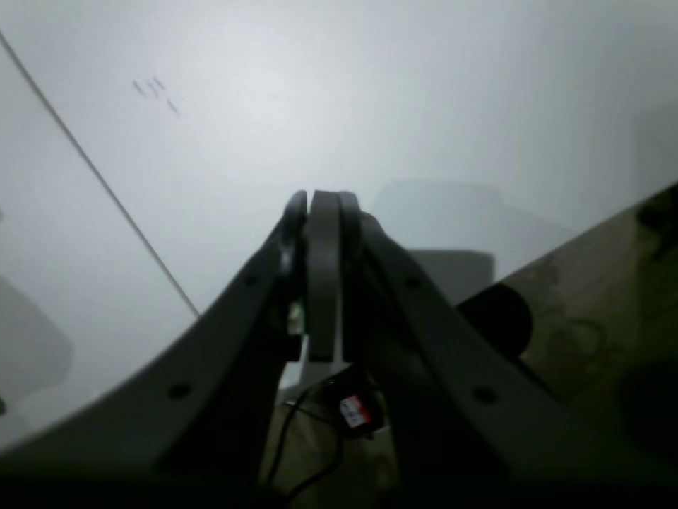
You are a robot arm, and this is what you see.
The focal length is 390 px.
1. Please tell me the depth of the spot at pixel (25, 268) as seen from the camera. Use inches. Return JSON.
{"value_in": 5.8}
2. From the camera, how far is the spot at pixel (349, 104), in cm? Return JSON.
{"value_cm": 13.6}
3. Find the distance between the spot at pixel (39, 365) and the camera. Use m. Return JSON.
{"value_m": 0.156}
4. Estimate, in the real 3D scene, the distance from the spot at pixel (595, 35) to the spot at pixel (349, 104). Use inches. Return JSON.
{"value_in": 3.4}
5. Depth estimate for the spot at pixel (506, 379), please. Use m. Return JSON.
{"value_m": 0.061}
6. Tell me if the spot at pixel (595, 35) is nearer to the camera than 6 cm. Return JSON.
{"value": false}
